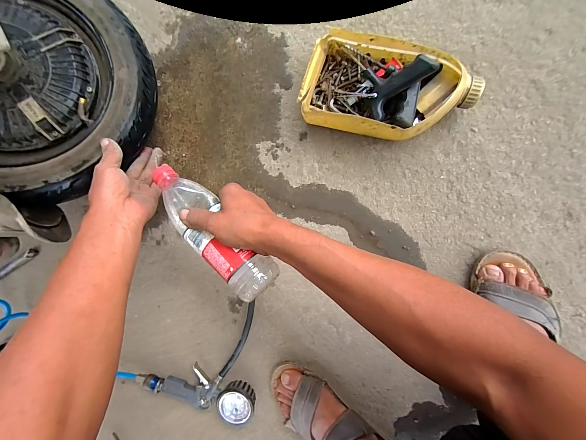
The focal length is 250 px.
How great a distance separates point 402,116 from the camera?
1.252 feet

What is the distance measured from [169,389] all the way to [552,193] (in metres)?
0.750

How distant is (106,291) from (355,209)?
368 millimetres

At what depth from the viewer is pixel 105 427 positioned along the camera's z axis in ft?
1.785

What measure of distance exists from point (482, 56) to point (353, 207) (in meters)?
0.301

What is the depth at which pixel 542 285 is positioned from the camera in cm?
37.9

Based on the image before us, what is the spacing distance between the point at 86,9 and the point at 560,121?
702 millimetres

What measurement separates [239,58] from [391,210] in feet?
1.260

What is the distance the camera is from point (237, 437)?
0.513m

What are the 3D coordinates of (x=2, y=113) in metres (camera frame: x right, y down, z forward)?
(-0.369, -0.136, 0.322)

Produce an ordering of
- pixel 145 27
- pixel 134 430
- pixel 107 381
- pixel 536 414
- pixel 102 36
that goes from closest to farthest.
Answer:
pixel 536 414
pixel 107 381
pixel 102 36
pixel 145 27
pixel 134 430

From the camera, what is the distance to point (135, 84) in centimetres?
36.7

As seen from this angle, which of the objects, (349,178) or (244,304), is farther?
(244,304)

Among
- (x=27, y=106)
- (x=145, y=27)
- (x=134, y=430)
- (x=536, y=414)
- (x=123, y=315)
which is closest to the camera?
(x=536, y=414)

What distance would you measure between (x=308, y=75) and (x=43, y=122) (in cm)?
37.2

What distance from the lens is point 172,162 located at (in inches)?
19.28

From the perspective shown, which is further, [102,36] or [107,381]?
[102,36]

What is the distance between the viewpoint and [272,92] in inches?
17.87

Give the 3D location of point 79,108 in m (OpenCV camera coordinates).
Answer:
(-0.293, -0.153, 0.348)

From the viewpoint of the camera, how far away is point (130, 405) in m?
0.544

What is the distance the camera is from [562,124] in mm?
375

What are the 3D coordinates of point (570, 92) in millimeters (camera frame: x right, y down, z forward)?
(406, -187, 371)

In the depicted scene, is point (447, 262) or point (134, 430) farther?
point (134, 430)
